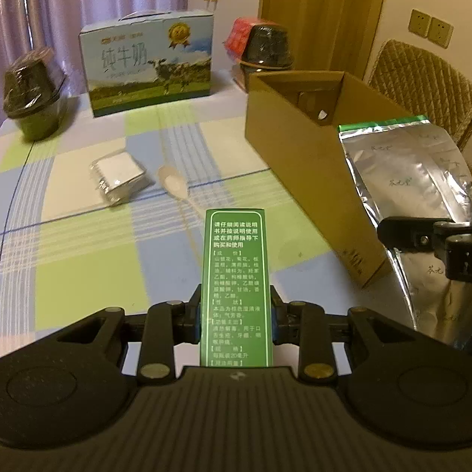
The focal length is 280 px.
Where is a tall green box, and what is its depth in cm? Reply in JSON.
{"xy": [234, 280], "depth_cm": 11.9}
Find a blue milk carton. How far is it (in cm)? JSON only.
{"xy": [149, 62], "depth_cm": 49.2}
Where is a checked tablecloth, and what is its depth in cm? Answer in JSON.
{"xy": [66, 254], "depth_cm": 31.8}
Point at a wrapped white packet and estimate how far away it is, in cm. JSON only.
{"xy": [118, 177], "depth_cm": 37.1}
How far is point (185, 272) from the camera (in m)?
0.319
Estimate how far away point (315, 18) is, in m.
0.689
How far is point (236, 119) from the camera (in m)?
0.550
